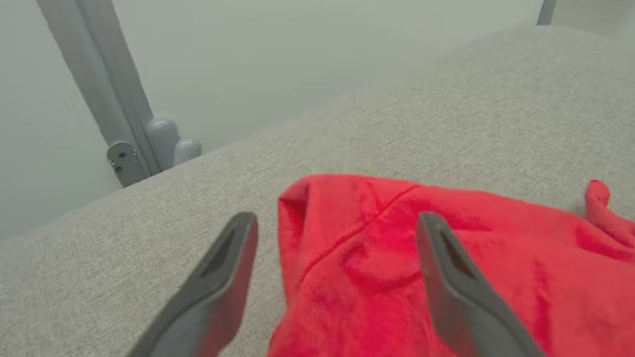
From where this photo was taken, how far away is pixel (11, 268)?
The depth is 0.24 metres.

Please report the distance between the lens and pixel (382, 297).
Estimated at 0.11 metres.

Depth reading at pixel (340, 236)?
0.12 metres or so.

Find the difference in distance from the camera, pixel (258, 43) versus pixel (459, 303).
by 0.53 metres

Which is the more distant of pixel (505, 17) and pixel (630, 159)?
Pixel (505, 17) is further.

Can you measure pixel (630, 159) to pixel (505, 17)?
Best guess: 0.77 metres.

